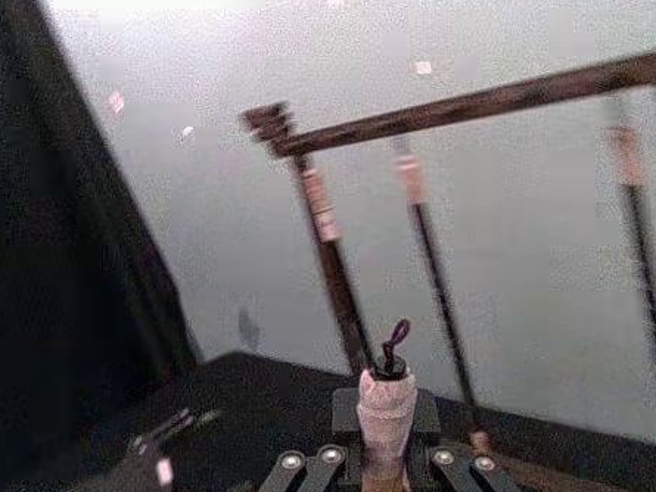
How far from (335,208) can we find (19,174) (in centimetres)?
57.5

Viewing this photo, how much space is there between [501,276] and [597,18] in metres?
0.243

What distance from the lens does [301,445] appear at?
667 millimetres

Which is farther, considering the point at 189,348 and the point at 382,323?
the point at 189,348

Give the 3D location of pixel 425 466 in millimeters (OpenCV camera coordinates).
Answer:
(23, 51, 135)

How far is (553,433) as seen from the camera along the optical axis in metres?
0.547

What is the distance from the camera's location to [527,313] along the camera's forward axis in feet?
1.766

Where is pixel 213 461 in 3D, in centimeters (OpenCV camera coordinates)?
(-13.4, 25.3, 69.8)

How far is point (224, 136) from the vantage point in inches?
30.11

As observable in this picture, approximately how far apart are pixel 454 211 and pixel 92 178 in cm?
68.8

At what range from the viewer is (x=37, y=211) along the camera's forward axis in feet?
3.149

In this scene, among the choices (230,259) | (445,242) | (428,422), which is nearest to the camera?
(428,422)

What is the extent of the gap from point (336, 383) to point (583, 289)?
1.256ft

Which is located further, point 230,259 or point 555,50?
point 230,259

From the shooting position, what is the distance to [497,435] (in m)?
0.570

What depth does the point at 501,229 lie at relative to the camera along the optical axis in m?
0.518

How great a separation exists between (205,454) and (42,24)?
740 mm

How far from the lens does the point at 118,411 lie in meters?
1.030

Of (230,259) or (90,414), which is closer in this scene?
(230,259)

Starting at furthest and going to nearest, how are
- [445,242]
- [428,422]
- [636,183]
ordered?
[445,242]
[636,183]
[428,422]

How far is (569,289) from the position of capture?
1.620 ft

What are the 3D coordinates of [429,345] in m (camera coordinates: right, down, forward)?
(0.115, 0.112, 0.655)

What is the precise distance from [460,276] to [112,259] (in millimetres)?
668
